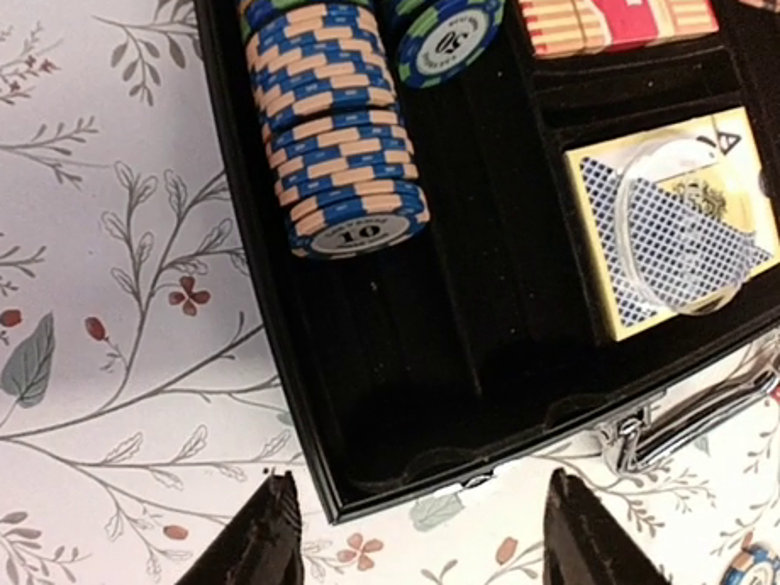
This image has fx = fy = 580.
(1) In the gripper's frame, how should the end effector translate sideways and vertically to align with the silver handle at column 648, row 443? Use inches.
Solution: 3.4 to the right and 3.1 down
